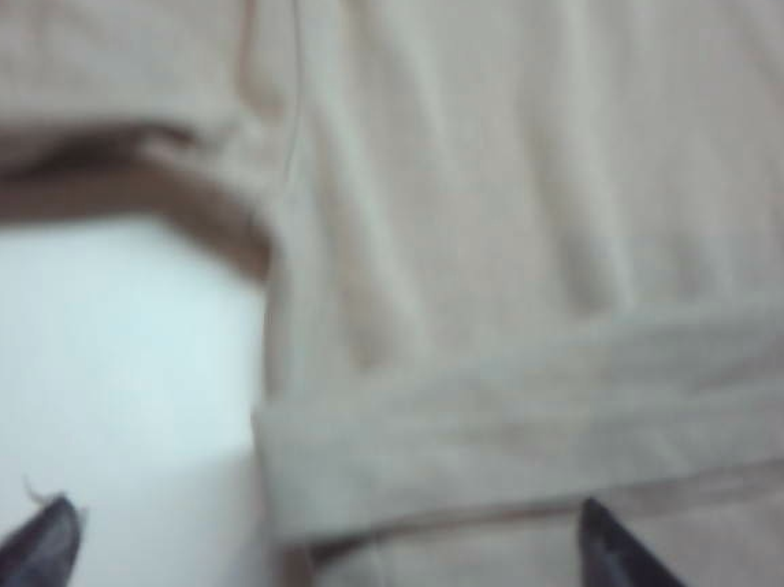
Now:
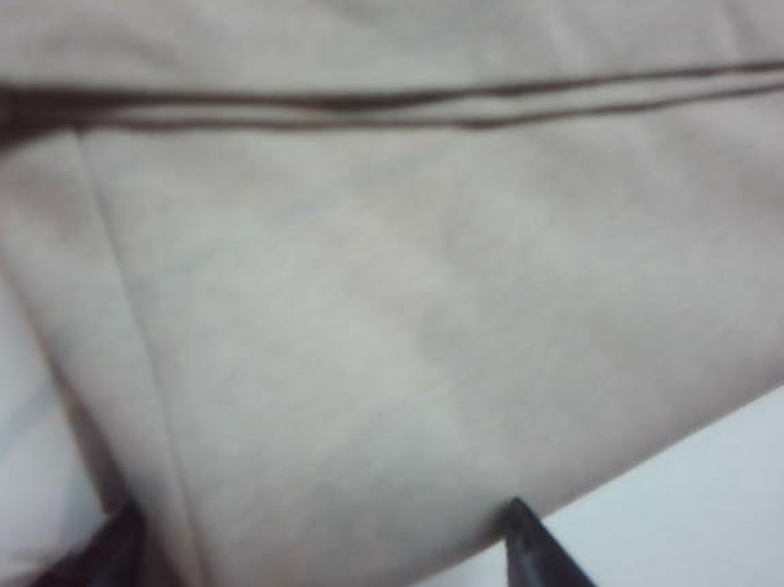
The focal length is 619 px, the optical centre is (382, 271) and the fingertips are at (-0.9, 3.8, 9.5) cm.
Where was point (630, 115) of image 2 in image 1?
[725, 498]
